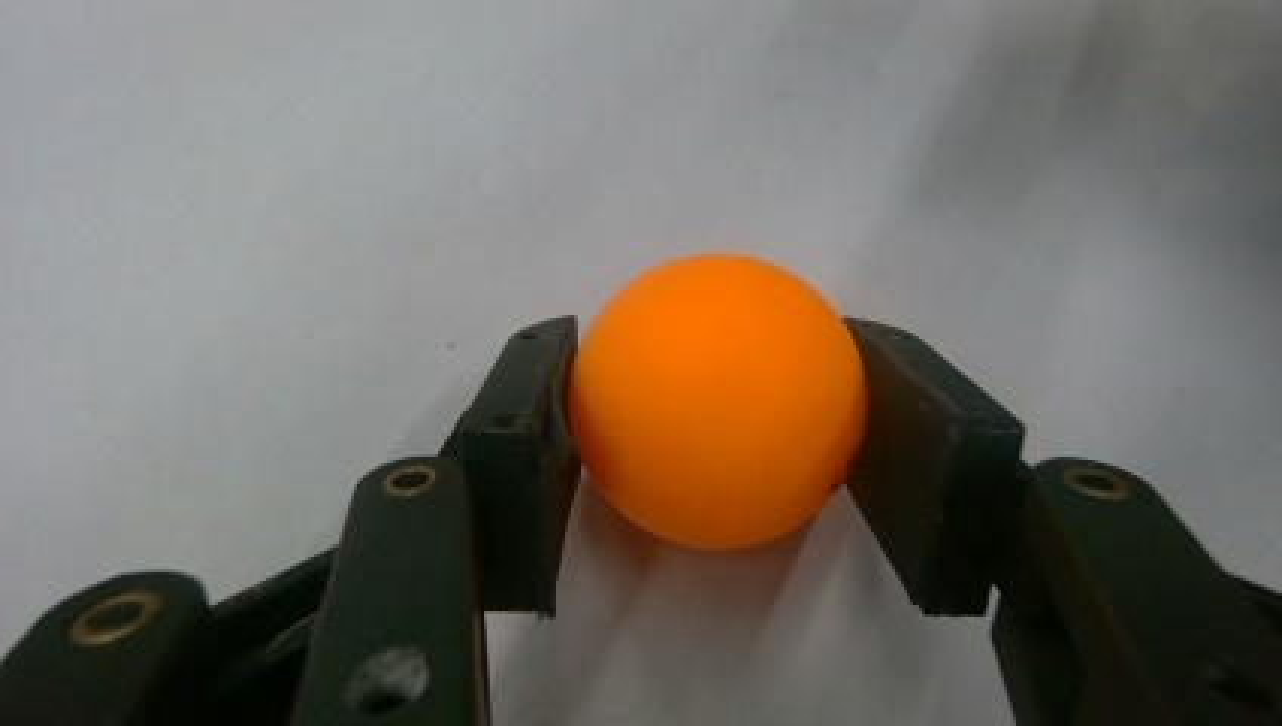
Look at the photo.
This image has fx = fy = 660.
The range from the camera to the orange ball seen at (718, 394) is 3 in.
